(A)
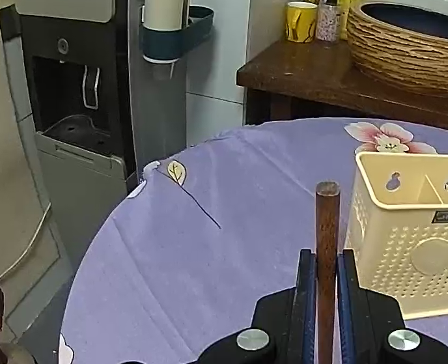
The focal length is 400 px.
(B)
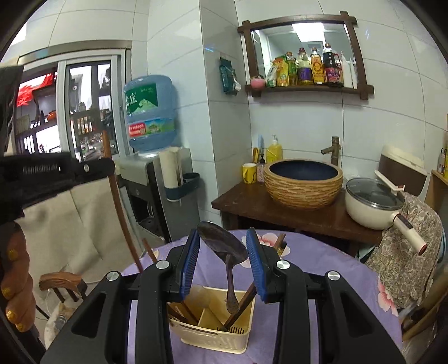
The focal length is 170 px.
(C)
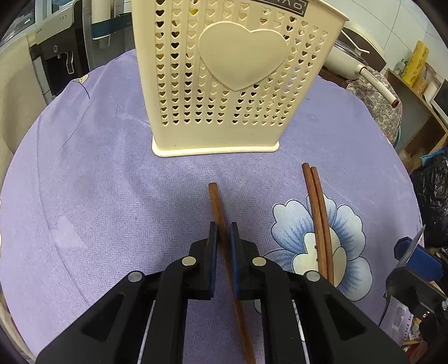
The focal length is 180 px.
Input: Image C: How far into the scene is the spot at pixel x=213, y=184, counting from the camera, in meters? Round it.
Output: 0.15
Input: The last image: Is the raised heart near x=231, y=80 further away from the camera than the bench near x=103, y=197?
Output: No
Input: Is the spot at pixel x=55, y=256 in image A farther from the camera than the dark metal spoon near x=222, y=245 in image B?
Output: Yes
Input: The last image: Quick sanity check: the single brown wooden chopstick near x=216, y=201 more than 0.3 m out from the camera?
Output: No
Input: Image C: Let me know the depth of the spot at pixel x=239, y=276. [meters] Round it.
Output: 0.07
